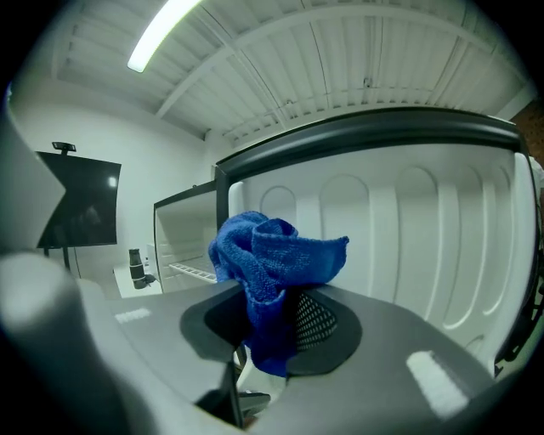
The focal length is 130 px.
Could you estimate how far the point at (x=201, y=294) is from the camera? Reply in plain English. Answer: Depth: 6.1 centimeters.
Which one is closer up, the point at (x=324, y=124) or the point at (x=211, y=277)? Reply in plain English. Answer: The point at (x=324, y=124), by the look of it.
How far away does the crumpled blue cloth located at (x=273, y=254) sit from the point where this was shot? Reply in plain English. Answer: Depth: 8.0 centimeters.
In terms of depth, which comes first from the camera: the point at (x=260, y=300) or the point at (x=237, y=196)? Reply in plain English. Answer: It's the point at (x=260, y=300).
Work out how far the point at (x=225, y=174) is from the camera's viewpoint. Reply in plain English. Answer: It's 14.4 centimeters away.
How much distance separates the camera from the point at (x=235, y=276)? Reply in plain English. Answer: Maybe 8.5 centimeters.
